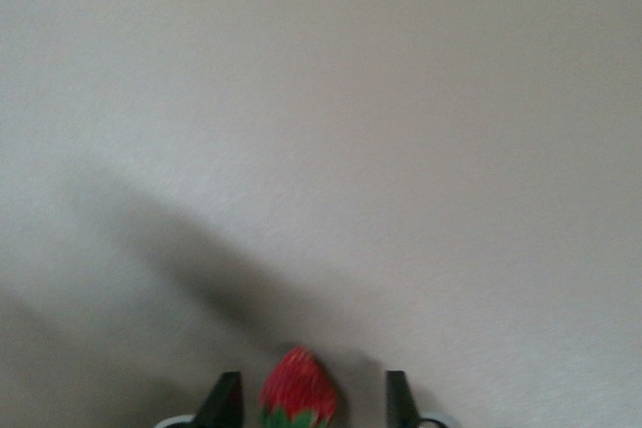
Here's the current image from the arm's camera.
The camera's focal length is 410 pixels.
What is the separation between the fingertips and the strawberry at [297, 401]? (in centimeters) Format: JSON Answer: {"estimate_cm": 0.8}
